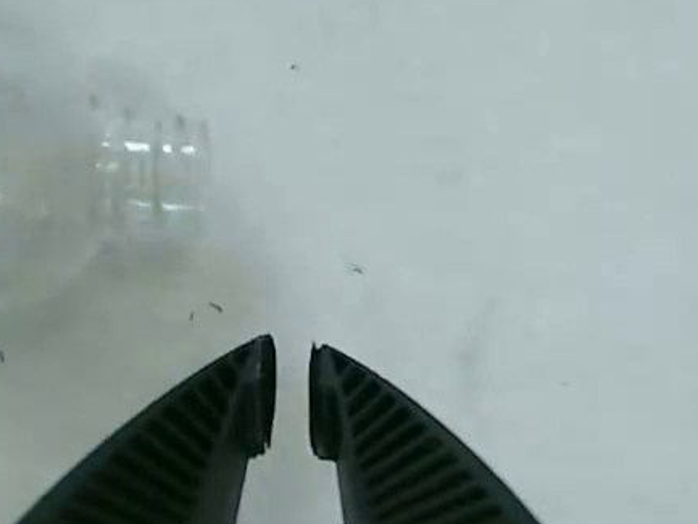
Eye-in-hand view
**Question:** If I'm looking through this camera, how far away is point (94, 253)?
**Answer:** Its depth is about 15.7 cm.

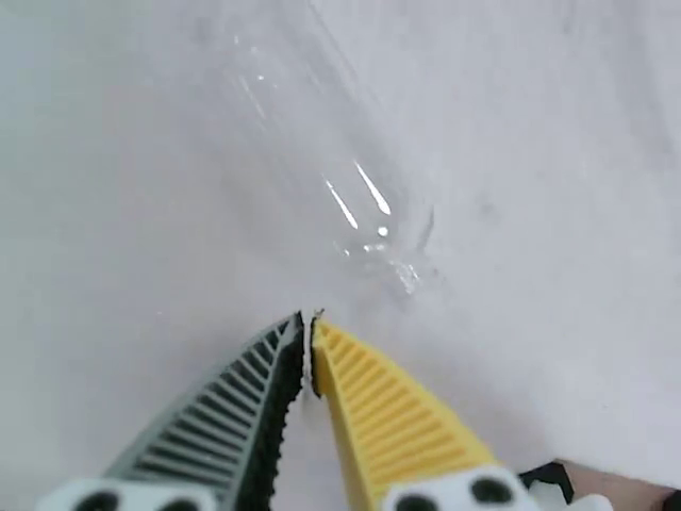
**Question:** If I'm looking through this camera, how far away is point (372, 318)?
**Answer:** Its depth is about 18.7 cm.

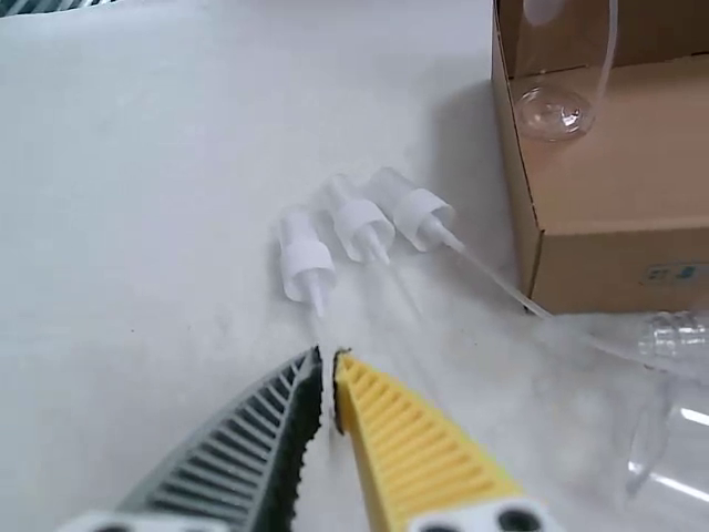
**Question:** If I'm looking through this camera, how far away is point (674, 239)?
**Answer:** Its depth is about 15.1 cm.

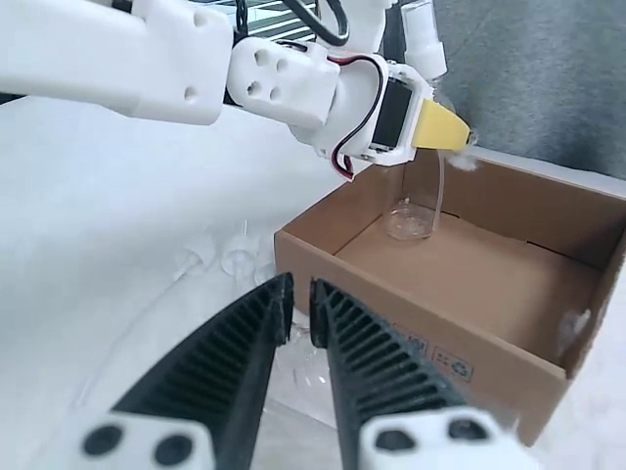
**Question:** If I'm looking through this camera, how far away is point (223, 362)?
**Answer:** Its depth is about 9.9 cm.

